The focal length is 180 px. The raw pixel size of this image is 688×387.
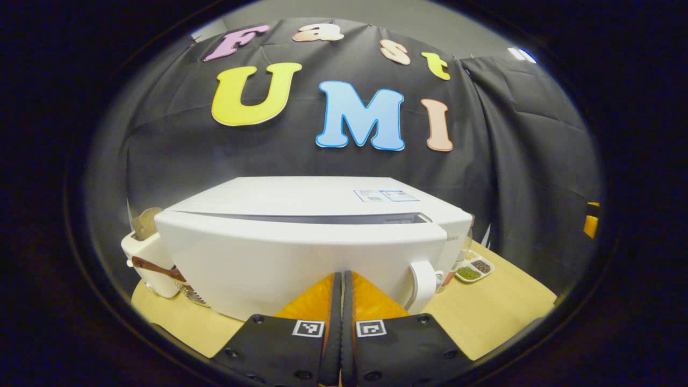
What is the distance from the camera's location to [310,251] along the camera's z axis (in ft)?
0.418

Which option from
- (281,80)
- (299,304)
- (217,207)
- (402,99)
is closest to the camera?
(299,304)

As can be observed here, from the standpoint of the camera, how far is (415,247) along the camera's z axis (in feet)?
0.443

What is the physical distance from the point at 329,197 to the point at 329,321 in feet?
0.617

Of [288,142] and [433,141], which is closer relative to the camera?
[288,142]

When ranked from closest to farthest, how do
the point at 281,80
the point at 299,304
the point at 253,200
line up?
the point at 299,304
the point at 253,200
the point at 281,80

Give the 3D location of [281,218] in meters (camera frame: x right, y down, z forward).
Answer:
(-0.064, 0.025, 0.165)

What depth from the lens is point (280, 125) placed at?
550 mm

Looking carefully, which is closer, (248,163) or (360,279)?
(360,279)

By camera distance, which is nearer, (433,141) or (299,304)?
(299,304)

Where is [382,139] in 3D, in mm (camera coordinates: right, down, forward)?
(154, -270, 661)

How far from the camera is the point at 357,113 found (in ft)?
2.003

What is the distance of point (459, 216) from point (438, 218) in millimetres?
38

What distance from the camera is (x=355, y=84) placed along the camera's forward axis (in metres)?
0.570

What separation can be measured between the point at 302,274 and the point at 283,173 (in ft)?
1.736

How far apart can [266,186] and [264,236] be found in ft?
0.661

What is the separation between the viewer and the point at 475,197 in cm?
77.0

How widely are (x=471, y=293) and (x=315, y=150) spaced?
752 millimetres

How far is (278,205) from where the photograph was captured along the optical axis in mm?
194

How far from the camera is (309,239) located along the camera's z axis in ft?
0.414

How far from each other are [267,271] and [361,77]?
0.799 m

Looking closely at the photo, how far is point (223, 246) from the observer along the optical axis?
0.121 meters

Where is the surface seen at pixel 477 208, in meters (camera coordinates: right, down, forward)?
(0.778, 0.079, 0.786)
